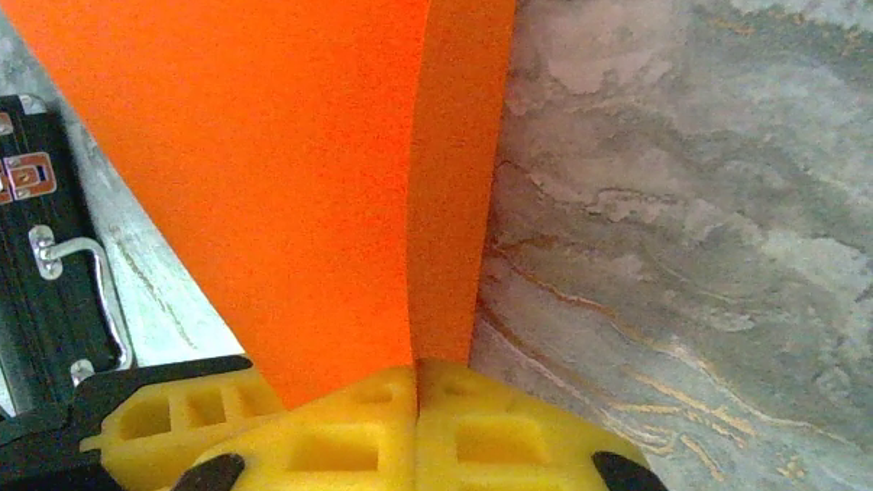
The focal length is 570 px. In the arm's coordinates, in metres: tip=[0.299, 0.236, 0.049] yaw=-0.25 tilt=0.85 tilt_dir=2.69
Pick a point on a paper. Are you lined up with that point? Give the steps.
Paper: pixel (280, 105)
Spot straight below the gripper: (539, 318)
Offset right in the image ~ -0.040 m
Offset up in the image ~ 0.042 m
Image right, in the arm's axes = (cos(yaw), sin(yaw)) = (cos(-0.25), sin(-0.25)) = (0.969, -0.247)
Image up, in the arm's axes = (-sin(yaw), cos(yaw)) = (0.247, 0.969)
Move = offset right * image right + offset up * image up = -0.040 * (0.969, -0.247) + 0.042 * (0.247, 0.969) = (-0.028, 0.051) m
New position = tip + move = (0.299, 0.236) + (-0.028, 0.051) = (0.271, 0.287) m
Length of the move = sqrt((-0.028)**2 + 0.051**2) = 0.058 m
Lined up (within 0.02 m)? 0.058 >= 0.02, so no
